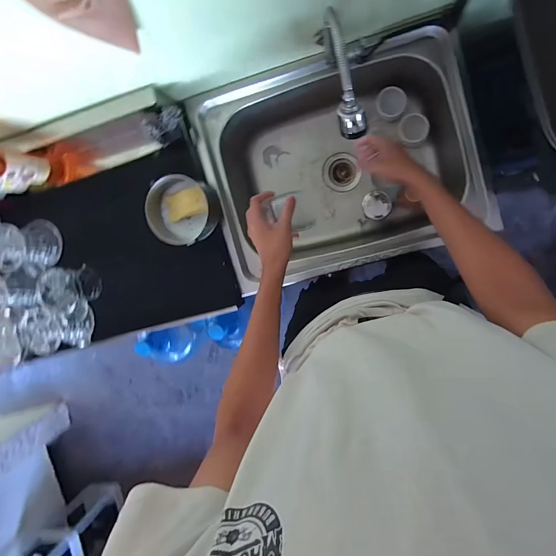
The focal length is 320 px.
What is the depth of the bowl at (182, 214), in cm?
72.5
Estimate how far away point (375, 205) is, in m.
0.837
